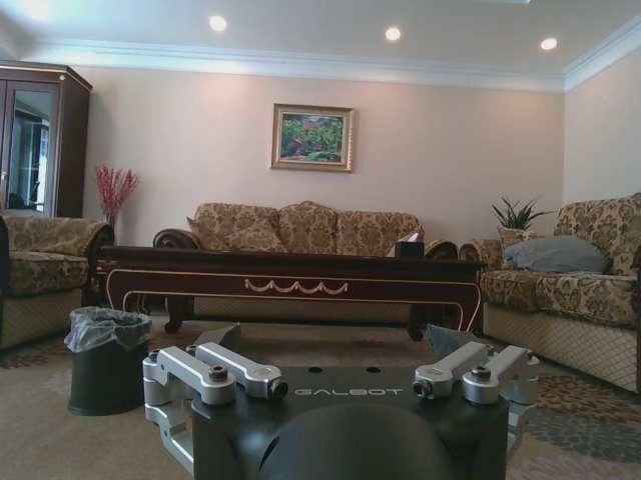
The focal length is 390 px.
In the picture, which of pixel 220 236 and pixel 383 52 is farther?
pixel 383 52

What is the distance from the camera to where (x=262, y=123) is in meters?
3.879

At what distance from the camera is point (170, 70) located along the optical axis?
12.664 feet

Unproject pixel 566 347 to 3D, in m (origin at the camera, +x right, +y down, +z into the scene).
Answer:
(1.151, 0.483, 1.793)

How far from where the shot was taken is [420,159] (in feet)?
12.910

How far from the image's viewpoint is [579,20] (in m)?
3.198

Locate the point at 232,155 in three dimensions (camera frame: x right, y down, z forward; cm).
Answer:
(-82.6, -86.4, 385.3)

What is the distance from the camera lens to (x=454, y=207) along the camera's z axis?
3.927m

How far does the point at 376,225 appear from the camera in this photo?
355.6 cm

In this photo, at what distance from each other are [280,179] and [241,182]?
384mm

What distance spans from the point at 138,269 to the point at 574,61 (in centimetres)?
436.7

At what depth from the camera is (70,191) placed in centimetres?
354.4

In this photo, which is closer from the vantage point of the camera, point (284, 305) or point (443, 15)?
point (284, 305)

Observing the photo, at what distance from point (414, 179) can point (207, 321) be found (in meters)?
2.403

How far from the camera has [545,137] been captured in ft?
13.177

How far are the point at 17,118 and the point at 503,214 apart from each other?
461.5 centimetres

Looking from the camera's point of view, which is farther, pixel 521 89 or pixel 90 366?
pixel 521 89

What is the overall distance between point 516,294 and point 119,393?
192.3 cm

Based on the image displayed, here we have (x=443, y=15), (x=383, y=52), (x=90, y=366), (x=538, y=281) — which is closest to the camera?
(x=90, y=366)

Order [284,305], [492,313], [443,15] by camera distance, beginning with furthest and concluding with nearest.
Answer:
[443,15]
[284,305]
[492,313]

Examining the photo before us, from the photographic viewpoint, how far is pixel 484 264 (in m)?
1.751

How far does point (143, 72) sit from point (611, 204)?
407.2cm

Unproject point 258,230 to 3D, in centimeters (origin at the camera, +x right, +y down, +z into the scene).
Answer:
(-50.0, -10.8, 338.9)
